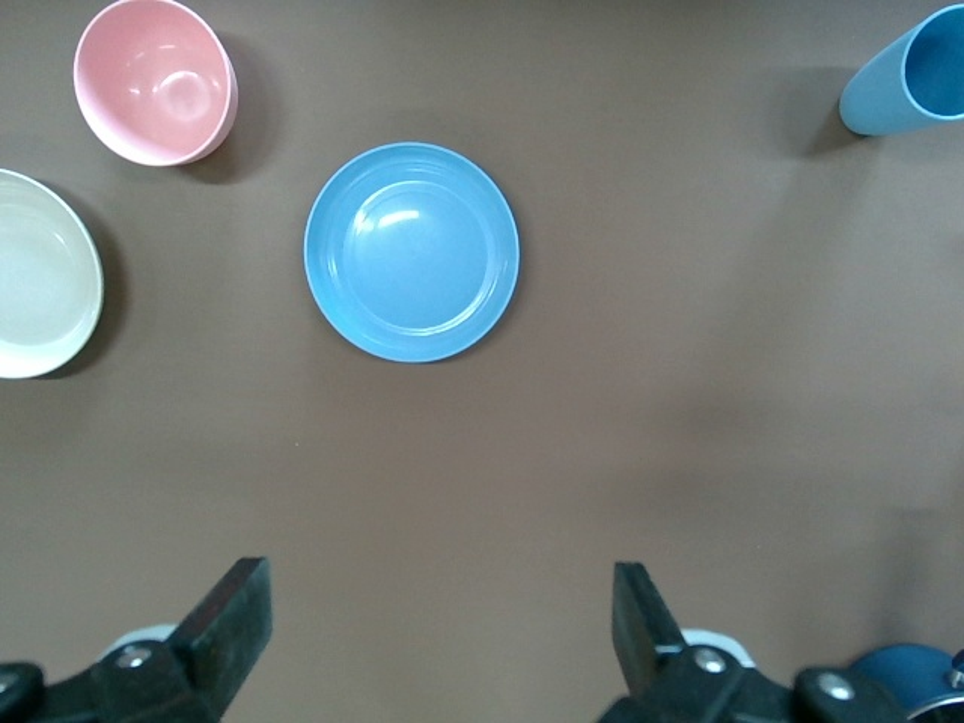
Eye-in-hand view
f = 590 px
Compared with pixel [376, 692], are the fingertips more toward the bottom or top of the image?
The fingertips are nearer the top of the image than pixel [376, 692].

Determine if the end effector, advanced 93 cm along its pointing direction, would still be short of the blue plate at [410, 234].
nope

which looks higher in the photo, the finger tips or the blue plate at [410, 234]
The blue plate at [410, 234] is higher in the photo.

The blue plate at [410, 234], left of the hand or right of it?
Left, no doubt.

